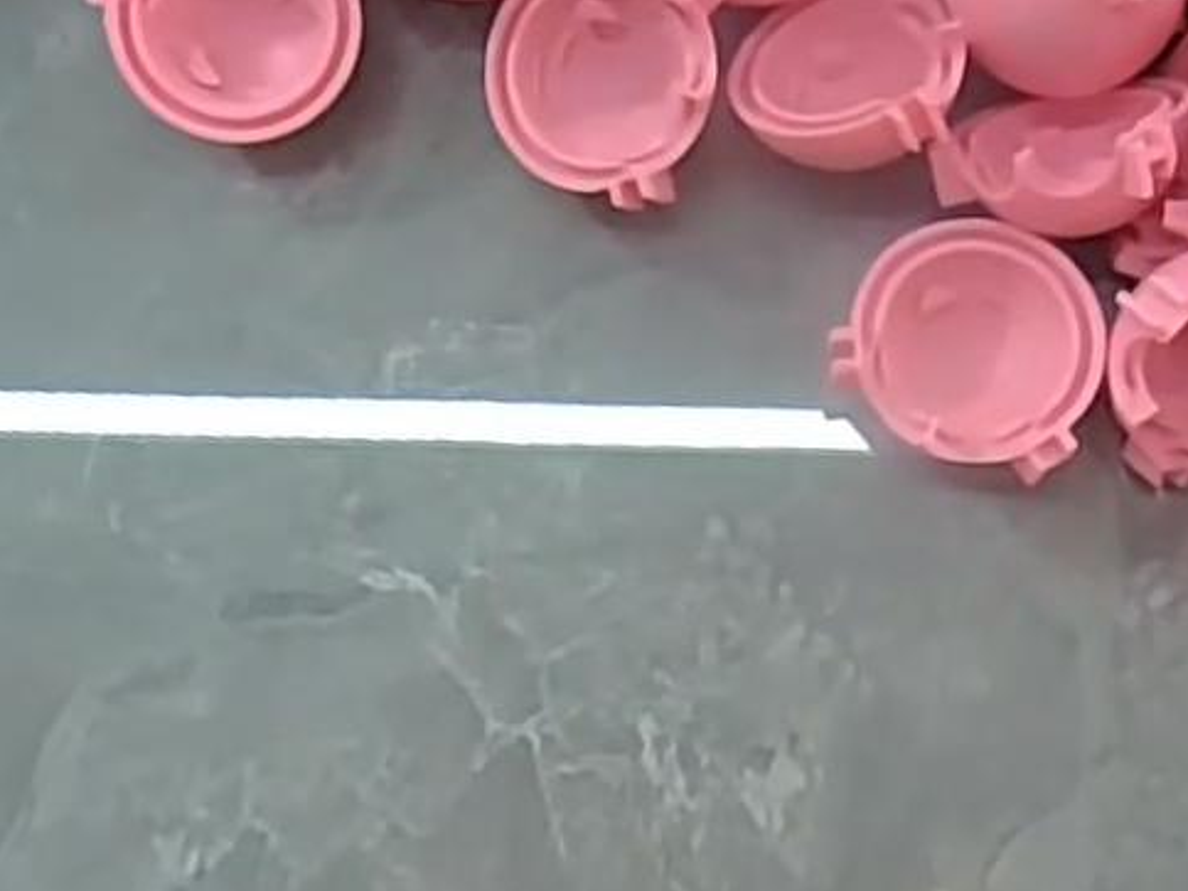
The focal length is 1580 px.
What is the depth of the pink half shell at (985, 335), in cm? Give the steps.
Edges: (856, 290), (1100, 388)
True size ≈ 3.2 cm
Size in the image = √((1100 − 856)² + (388 − 290)²) = 263 px
Distance = focal length × true size ÷ size in the image = 1580 × 3.2 ÷ 263 = 19.2 cm
